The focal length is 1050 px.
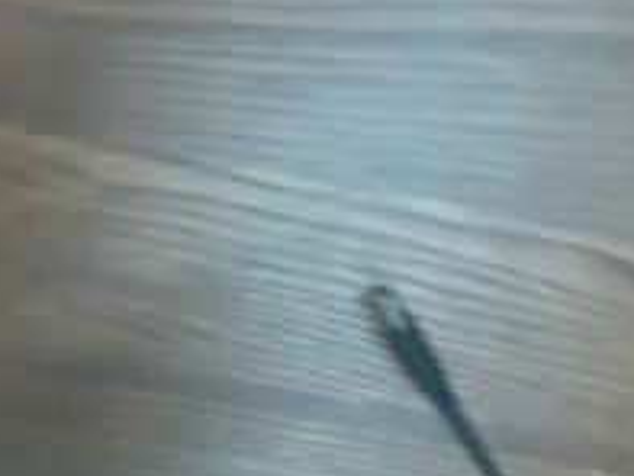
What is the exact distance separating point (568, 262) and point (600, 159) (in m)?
0.038

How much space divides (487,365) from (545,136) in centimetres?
8.2

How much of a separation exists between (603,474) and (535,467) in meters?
0.025

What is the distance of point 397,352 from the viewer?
36.7 cm

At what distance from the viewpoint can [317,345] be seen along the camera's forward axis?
1.189 feet

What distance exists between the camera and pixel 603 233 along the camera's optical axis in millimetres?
377

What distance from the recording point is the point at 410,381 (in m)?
0.368

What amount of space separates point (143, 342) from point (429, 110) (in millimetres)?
126

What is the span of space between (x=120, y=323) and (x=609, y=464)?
18.2 centimetres

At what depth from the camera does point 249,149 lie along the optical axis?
14.06 inches

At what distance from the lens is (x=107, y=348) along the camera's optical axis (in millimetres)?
351

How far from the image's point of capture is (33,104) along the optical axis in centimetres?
34.6

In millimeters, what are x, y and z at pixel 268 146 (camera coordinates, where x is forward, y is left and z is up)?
(358, 17, 31)

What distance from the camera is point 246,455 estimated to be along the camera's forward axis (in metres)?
0.359

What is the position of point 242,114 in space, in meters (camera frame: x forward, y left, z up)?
(0.357, 0.026, 0.041)

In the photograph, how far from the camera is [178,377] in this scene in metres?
0.355

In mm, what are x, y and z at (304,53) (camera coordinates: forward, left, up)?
(359, 5, 62)

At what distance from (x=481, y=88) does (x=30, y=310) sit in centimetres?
17.2
